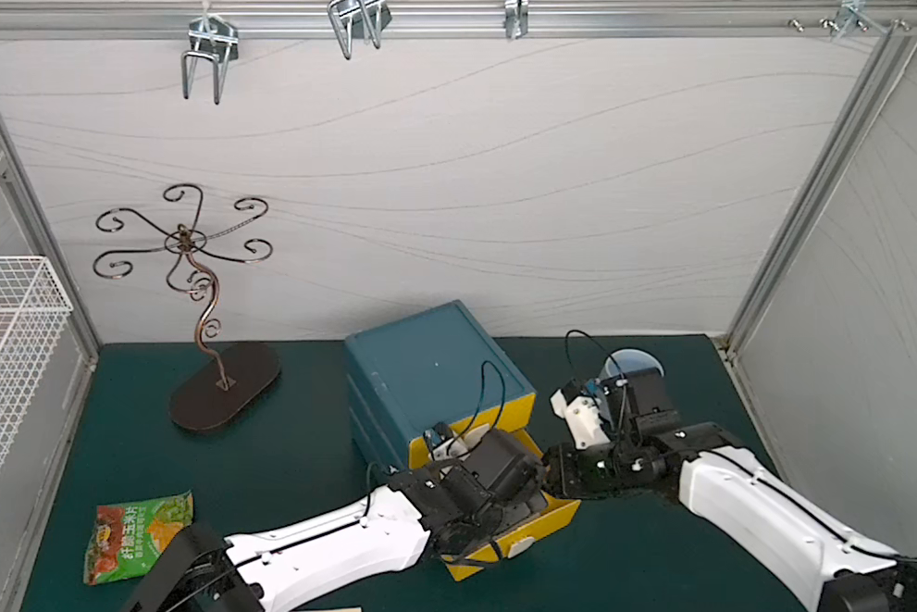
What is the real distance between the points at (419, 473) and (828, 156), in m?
0.810
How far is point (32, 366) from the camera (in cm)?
74.5
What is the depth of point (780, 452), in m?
1.151
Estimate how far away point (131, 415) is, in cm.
111.3
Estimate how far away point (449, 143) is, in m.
0.983
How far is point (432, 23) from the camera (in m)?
0.811
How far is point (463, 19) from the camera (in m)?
0.804
